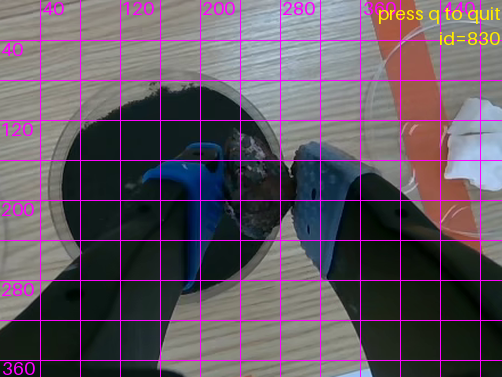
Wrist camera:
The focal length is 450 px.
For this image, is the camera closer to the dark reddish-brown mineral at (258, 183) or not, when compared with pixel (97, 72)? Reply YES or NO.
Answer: YES
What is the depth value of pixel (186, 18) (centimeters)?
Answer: 18.9 centimeters
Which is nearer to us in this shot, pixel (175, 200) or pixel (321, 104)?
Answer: pixel (175, 200)
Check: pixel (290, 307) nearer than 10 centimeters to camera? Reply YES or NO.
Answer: NO
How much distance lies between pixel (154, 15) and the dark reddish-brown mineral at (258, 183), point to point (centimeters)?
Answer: 9.9 centimeters
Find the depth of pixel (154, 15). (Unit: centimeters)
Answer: 18.8 centimeters
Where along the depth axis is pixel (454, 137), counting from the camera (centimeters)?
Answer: 18.7 centimeters
